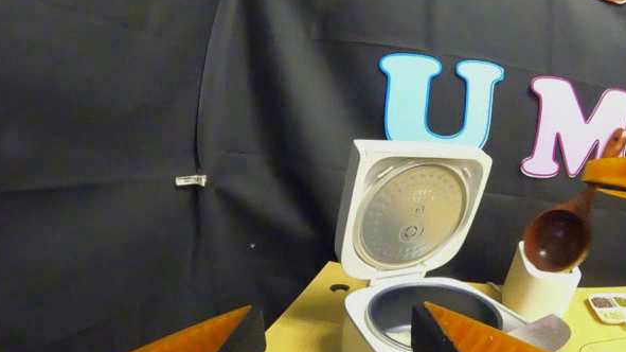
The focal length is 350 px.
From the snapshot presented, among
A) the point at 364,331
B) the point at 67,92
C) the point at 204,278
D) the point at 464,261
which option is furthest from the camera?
the point at 204,278

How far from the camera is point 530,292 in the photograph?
0.524 metres

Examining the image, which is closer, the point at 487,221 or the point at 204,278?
the point at 487,221

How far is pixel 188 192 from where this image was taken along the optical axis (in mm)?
939

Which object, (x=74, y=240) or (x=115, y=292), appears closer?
(x=74, y=240)

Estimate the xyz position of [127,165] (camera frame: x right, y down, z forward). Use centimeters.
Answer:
(-44.5, -2.1, 72.8)

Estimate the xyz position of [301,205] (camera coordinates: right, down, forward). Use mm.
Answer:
(-35, 98, 992)

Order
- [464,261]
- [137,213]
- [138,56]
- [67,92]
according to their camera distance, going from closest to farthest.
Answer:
[67,92] → [138,56] → [137,213] → [464,261]

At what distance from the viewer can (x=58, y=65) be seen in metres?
0.498

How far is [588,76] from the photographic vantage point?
0.680m

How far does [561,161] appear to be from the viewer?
2.447 feet

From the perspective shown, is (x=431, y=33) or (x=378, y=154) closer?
(x=378, y=154)

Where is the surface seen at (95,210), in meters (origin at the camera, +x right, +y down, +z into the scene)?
(-0.492, 0.096, 0.654)

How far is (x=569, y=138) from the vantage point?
72.5 centimetres

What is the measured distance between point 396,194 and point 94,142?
2.056 feet

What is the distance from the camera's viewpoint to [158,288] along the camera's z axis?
0.849m

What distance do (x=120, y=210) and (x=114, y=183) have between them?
0.075 meters

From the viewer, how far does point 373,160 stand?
1.420ft

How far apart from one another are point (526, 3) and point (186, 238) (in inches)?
49.77

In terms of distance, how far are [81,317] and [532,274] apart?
97.9 cm

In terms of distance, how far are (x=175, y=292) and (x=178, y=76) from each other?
0.703 meters

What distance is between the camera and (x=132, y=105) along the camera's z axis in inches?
28.02

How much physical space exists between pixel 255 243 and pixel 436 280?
644mm
